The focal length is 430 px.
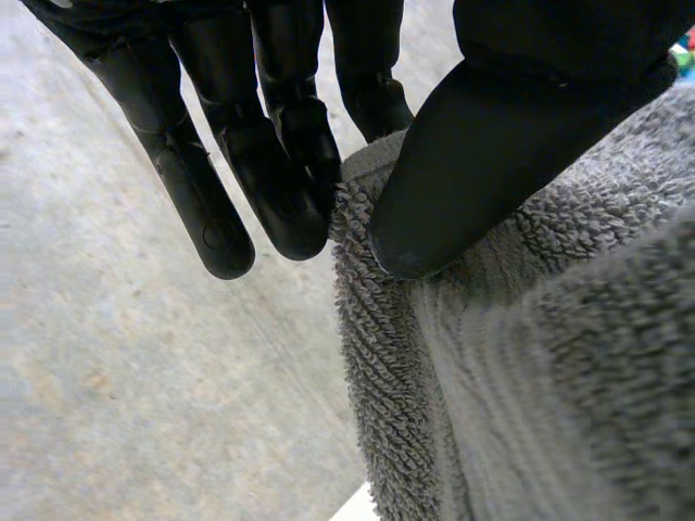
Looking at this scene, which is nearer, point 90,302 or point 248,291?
point 90,302

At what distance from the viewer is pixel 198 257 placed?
0.722 meters

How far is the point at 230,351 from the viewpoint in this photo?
0.709 metres

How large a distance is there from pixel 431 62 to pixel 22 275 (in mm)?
941

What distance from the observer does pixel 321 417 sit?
74.5cm

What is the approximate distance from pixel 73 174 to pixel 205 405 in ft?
1.395

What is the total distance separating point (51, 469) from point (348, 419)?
1.466 ft

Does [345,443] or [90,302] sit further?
[345,443]

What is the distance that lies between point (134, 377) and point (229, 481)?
0.221m

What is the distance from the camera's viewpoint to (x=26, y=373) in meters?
0.596

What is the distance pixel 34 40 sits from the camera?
694mm

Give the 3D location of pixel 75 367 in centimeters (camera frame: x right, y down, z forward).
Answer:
(-40.1, 15.2, 62.0)

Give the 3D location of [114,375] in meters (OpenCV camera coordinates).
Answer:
(-0.352, 0.167, 0.637)

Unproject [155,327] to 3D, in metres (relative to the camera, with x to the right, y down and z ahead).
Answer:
(-0.306, 0.100, 0.673)

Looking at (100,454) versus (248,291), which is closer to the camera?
(100,454)

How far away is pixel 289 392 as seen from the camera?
2.403 feet

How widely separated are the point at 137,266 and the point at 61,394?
0.212 meters

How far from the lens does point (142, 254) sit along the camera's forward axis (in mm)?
689

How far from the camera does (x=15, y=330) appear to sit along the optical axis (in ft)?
1.974

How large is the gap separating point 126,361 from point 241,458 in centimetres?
23.6

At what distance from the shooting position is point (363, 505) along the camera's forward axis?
0.693m
